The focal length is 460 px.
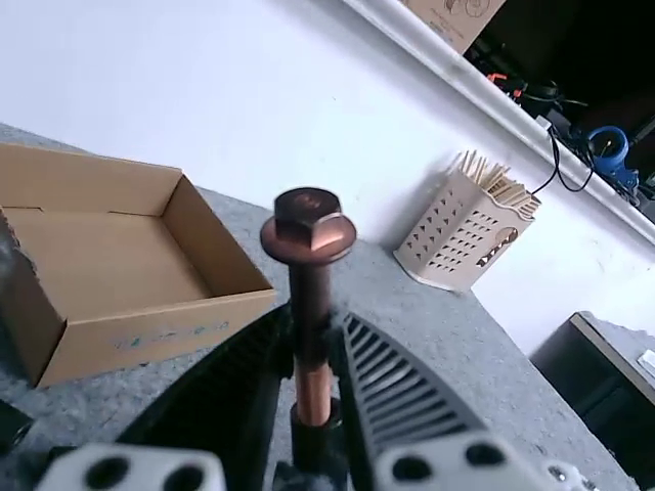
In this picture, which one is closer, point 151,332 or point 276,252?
point 276,252

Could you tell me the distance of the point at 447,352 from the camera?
1.806ft

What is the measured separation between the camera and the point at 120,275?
33.1cm

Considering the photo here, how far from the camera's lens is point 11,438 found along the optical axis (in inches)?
7.67

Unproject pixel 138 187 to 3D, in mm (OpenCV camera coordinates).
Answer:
(-150, -47, 371)

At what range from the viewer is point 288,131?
0.52 m

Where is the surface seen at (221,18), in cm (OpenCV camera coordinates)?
(-9.4, -20.4, 41.7)

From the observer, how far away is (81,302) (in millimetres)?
291

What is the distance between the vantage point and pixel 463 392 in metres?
0.49

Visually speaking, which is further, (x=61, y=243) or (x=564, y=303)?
(x=564, y=303)

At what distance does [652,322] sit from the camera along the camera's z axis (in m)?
1.37

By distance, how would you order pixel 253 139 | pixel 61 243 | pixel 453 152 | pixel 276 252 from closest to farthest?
pixel 276 252, pixel 61 243, pixel 253 139, pixel 453 152

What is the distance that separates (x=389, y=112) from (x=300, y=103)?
12.1cm

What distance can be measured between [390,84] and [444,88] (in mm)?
83

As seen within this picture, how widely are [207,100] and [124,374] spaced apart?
289 millimetres

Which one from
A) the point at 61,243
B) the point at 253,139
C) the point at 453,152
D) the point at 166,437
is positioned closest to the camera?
the point at 166,437

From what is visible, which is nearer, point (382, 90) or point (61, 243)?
point (61, 243)

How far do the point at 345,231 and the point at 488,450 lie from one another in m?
0.05

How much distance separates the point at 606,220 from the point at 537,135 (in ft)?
1.14

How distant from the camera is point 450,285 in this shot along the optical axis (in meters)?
0.74

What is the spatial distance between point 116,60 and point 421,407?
0.42m

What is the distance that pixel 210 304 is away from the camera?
277mm

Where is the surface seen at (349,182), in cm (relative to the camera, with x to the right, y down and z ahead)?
(3.1, -8.4, 60.8)
